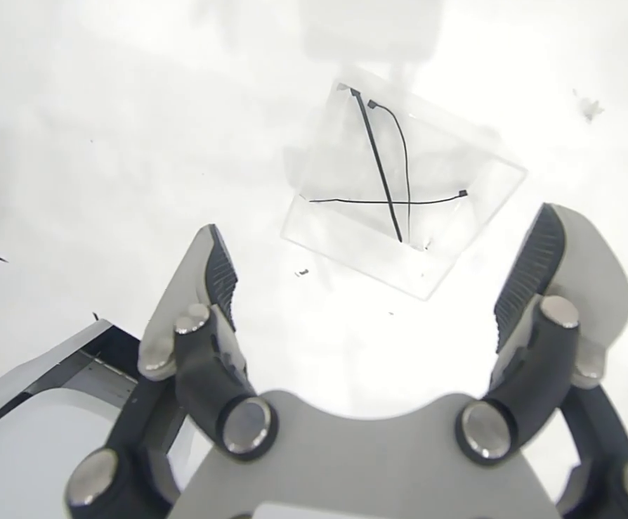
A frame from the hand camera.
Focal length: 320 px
Q: dist the surface at (489, 177) to the surface at (378, 318)? (Unit: centimetres) Answer in a sentence.
A: distance from the surface at (489, 177) to the surface at (378, 318) is roughly 14.0 centimeters
Q: depth from camera for the surface at (126, 273)
(Unit: centimetres) Answer in a sentence.
A: The range from the camera to the surface at (126, 273) is 31.0 centimeters.
Q: What's the as-the-crow-flies distance from the surface at (94, 216) to the surface at (20, 488)? (Unit: centimetres) Answer in a sentence.
A: The vector from the surface at (94, 216) to the surface at (20, 488) has a length of 25.9 centimeters.
Q: From where this photo was taken, how far away is the surface at (378, 318)? (Unit: centimetres) Answer in a sentence.
A: The surface at (378, 318) appears at a camera distance of 25.5 centimeters.
